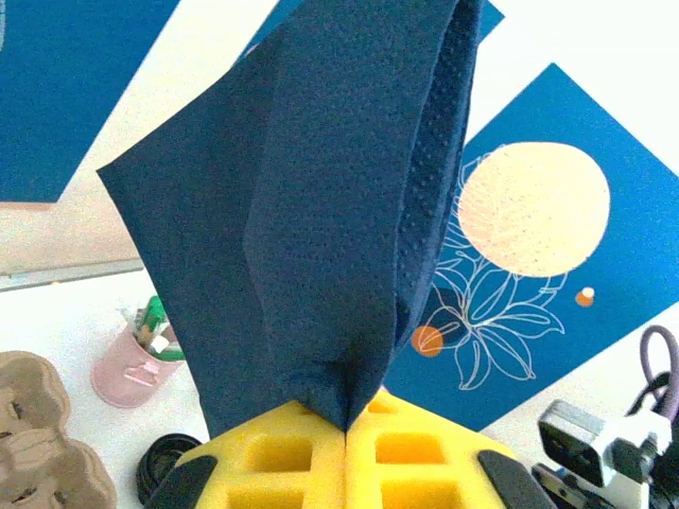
<question>Tell me the distance between the surface at <629, 206> and the navy napkin located at <340, 212>. (Unit: centimeters) Number only.</question>
<answer>74.9</answer>
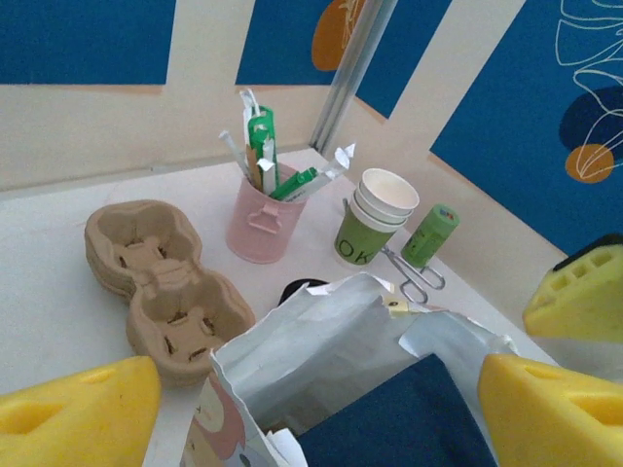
<question>Tell me the distance between the green tube located at <430, 233> and the surface at <421, 18>. (Unit: centimeters) Number only.</question>
<answer>39.9</answer>
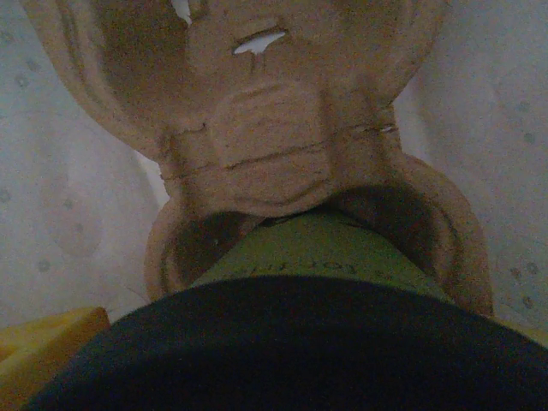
<question>Tell me the distance between the surface at <31, 49> and the surface at <55, 218>. (Unit: centimeters) Number only.</question>
<answer>7.2</answer>
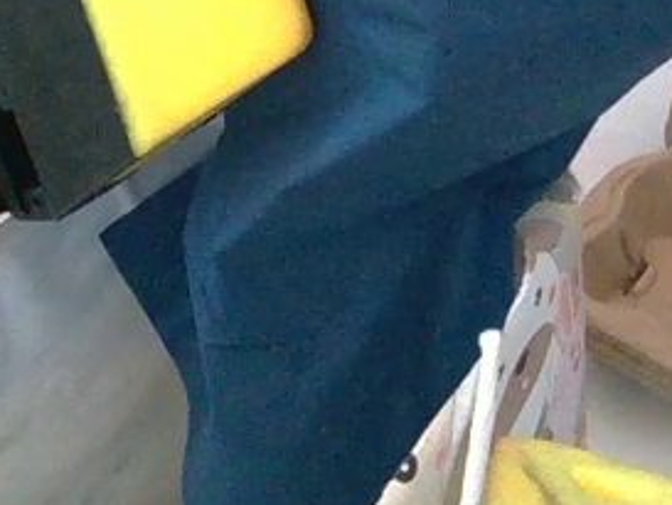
<question>Tell me the distance between the surface at <38, 454> and the surface at <404, 420>. (Unit: centimeters) Number only.</question>
<answer>11.5</answer>
